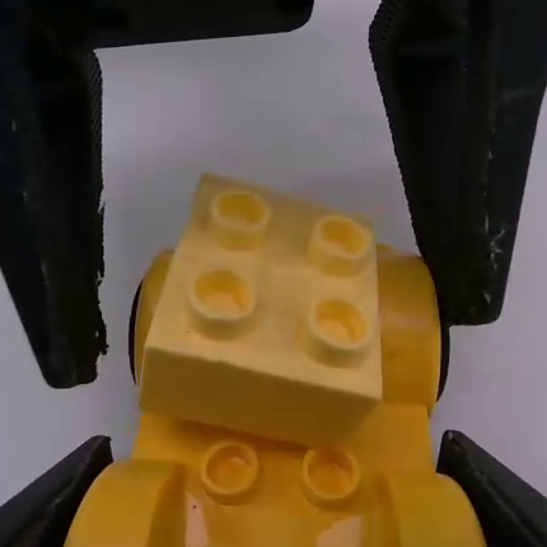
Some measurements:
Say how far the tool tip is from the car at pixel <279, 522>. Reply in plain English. From the end effector fingertips to the car at pixel <279, 522> it is 2.2 centimetres.
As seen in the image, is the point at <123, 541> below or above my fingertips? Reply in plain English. The point at <123, 541> appears below the fingertips in the image.
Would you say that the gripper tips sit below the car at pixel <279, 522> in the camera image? No.
